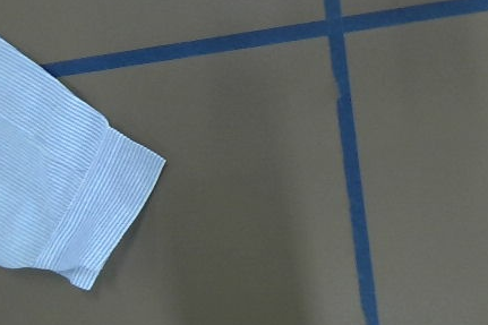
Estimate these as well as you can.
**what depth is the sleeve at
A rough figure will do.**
That's 0.35 metres.

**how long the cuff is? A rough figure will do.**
That's around 0.10 metres.

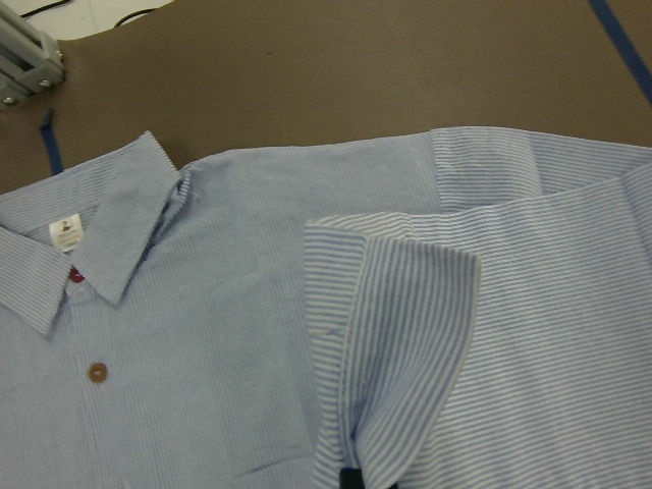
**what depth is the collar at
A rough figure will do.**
That's 0.34 metres.

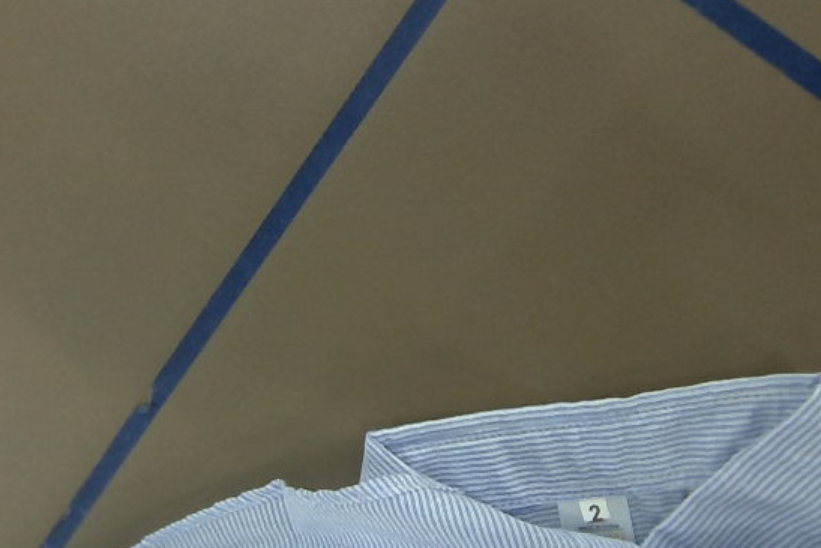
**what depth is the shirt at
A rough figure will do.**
That's 0.25 metres.

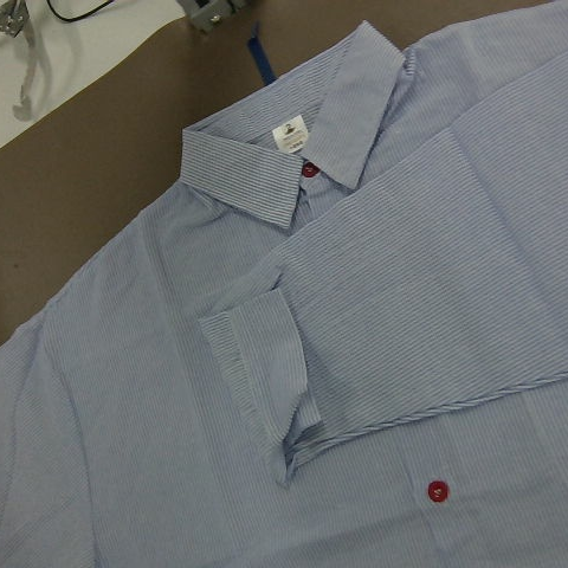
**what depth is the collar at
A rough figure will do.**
That's 0.40 metres.

